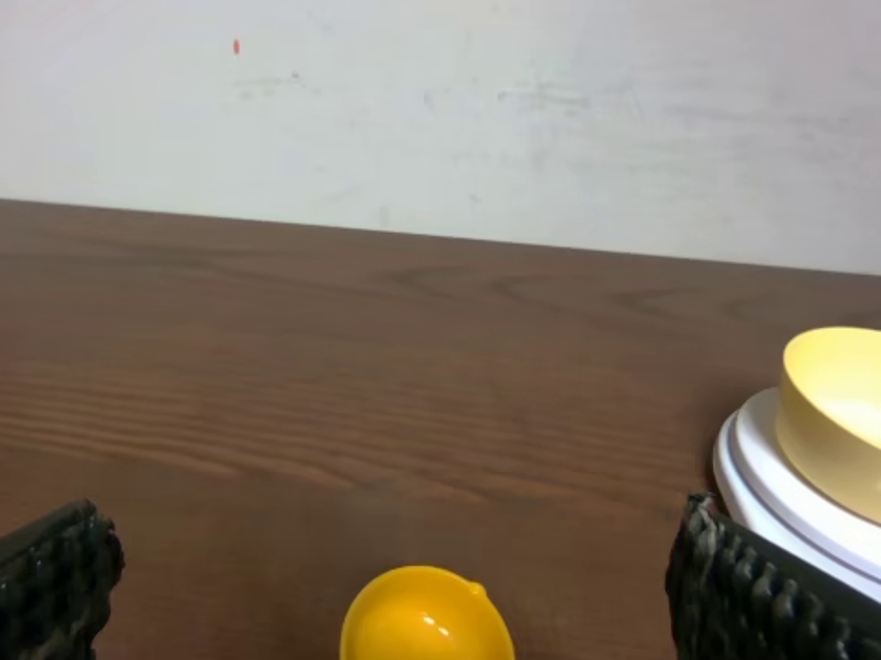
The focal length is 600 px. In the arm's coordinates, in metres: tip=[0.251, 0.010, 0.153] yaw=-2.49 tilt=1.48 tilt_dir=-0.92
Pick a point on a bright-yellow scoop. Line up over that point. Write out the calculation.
Bright-yellow scoop: at (426, 620)
Spot straight below the gripper: below the picture
Offset right in the picture ≈ 0.019 m
Offset up in the picture ≈ 0.083 m
Picture right, in the arm's axes = (cos(yaw), sin(yaw)) = (cos(-2.49), sin(-2.49)) = (-0.795, -0.606)
Picture up, in the arm's axes = (-sin(yaw), cos(yaw)) = (0.606, -0.795)
Move = offset right * picture right + offset up * picture up = 0.019 * (-0.795, -0.606) + 0.083 * (0.606, -0.795) = (0.035, -0.077) m
New position = tip + move = (0.251, 0.010) + (0.035, -0.077) = (0.286, -0.067) m
Length of the move = sqrt(0.035^2 + (-0.077)^2) = 0.085 m
Lined up before the move (within 0.02 m)? 0.085 >= 0.02, so no
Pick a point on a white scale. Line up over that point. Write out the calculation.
White scale: at (837, 537)
Spot straight below the gripper: below the picture
Offset right in the picture ≈ 0.205 m
Offset up in the picture ≈ 0.119 m
Picture right, in the arm's axes = (cos(yaw), sin(yaw)) = (cos(-2.49), sin(-2.49)) = (-0.795, -0.606)
Picture up, in the arm's axes = (-sin(yaw), cos(yaw)) = (0.606, -0.795)
Move = offset right * picture right + offset up * picture up = 0.205 * (-0.795, -0.606) + 0.119 * (0.606, -0.795) = (-0.091, -0.219) m
New position = tip + move = (0.251, 0.010) + (-0.091, -0.219) = (0.160, -0.209) m
Length of the move = sqrt((-0.091)^2 + (-0.219)^2) = 0.237 m
Lined up before the move (within 0.02 m)? 0.237 >= 0.02, so no
